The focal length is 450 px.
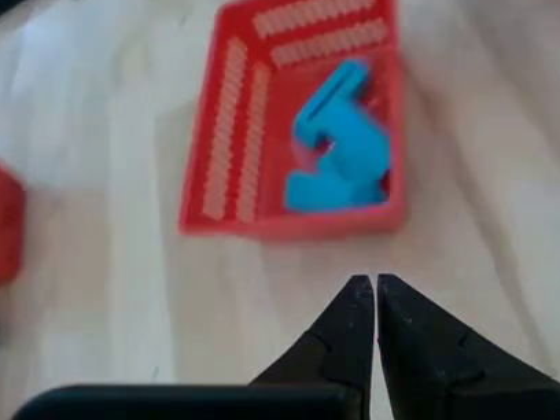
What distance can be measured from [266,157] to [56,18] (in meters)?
0.360

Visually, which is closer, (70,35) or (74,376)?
(74,376)

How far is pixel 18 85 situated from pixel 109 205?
0.231 meters

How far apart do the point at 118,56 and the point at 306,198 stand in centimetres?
27.1

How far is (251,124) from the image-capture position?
0.938ft

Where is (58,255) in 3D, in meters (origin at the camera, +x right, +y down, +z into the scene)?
(-0.165, 0.035, 0.352)

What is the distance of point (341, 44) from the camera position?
0.928ft

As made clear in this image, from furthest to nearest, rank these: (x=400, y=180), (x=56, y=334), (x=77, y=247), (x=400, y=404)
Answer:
(x=77, y=247)
(x=56, y=334)
(x=400, y=180)
(x=400, y=404)

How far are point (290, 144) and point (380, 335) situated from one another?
0.205 metres

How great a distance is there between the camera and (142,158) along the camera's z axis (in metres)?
0.350

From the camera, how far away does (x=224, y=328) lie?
0.850 ft

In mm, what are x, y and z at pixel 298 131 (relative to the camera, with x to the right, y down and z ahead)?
(12, -49, 275)

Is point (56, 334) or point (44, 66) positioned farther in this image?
point (44, 66)

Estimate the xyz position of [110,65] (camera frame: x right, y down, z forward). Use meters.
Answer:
(-0.152, -0.132, 0.421)

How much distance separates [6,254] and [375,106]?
0.298 m

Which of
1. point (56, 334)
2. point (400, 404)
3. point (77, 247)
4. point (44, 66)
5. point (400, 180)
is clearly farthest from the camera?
point (44, 66)

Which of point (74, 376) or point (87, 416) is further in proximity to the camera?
point (74, 376)

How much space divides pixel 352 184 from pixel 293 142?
2.91 inches

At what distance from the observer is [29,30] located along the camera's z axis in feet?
1.714

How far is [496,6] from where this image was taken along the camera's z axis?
10.04 inches

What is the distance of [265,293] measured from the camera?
255mm

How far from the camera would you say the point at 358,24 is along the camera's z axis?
10.54 inches

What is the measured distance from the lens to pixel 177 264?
29.4 centimetres
